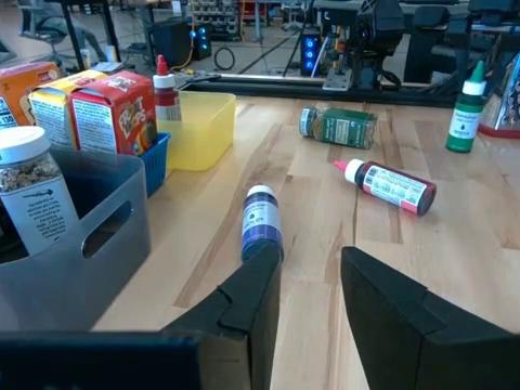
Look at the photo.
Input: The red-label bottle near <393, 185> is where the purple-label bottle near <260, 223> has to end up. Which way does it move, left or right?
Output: right
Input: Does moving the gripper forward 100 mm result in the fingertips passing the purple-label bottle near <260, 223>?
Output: nope
